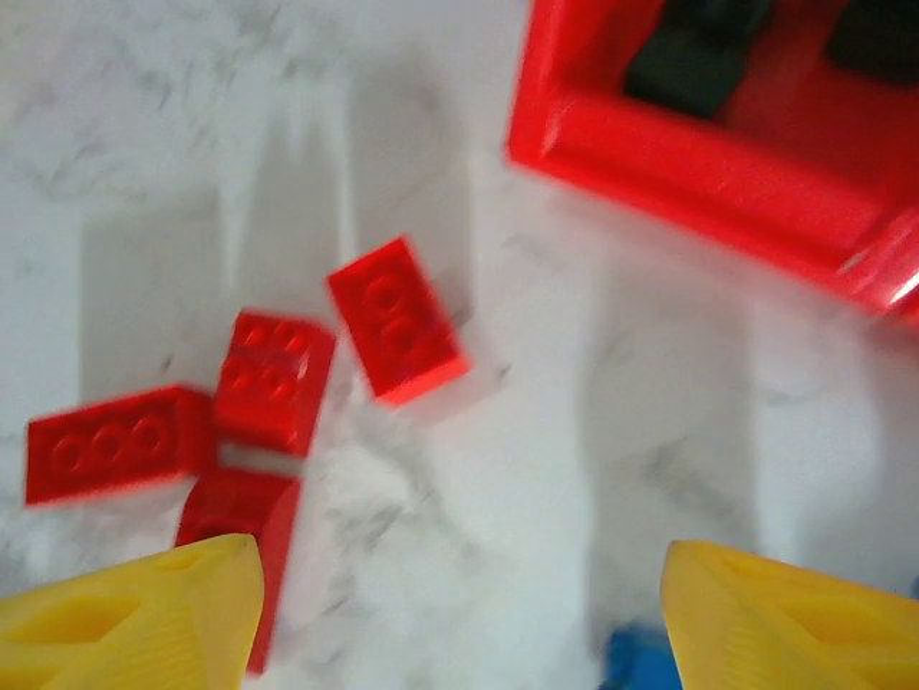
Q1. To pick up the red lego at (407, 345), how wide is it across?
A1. about 0.030 metres

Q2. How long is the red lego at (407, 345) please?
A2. about 0.050 metres

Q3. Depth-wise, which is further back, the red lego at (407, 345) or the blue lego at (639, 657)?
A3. the red lego

